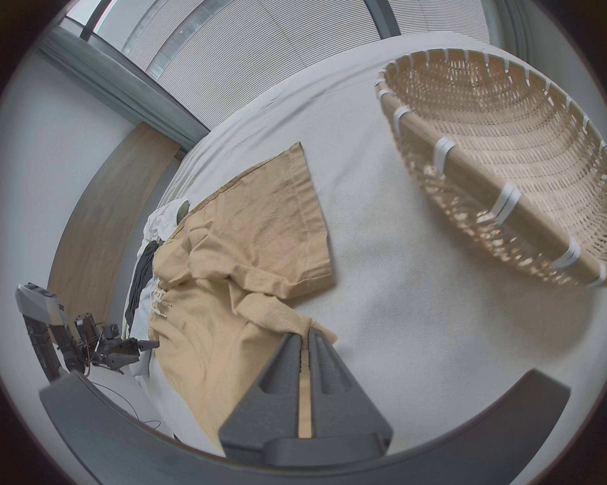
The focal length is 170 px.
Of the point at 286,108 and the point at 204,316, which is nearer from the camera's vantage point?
the point at 204,316

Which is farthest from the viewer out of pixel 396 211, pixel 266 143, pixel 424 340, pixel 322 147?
pixel 266 143

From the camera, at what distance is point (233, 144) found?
447mm

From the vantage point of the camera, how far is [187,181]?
58.5cm

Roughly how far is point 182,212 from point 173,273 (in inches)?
11.26

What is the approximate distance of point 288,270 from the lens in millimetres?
161

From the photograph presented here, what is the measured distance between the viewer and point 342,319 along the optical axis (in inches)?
4.85

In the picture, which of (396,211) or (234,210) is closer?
(396,211)

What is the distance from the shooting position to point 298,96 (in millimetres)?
374

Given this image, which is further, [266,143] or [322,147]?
[266,143]

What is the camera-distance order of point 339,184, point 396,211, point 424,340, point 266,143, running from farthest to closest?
1. point 266,143
2. point 339,184
3. point 396,211
4. point 424,340

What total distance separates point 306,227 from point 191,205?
1.462ft

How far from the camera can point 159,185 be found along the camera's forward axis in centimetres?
90.8

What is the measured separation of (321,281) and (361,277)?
0.033m

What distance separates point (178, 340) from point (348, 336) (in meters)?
0.266

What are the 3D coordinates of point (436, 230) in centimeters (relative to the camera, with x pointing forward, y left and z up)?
(10.8, -10.3, 0.9)

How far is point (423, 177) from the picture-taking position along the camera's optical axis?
0.089m

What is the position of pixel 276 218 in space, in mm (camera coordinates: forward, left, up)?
(204, 34, 30)

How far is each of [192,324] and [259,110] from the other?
69.7 cm

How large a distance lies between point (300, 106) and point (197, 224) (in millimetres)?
362

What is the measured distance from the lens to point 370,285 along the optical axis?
0.400ft

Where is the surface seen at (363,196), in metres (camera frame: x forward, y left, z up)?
(0.156, -0.059, 0.046)

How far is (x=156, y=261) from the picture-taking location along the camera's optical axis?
0.850 ft
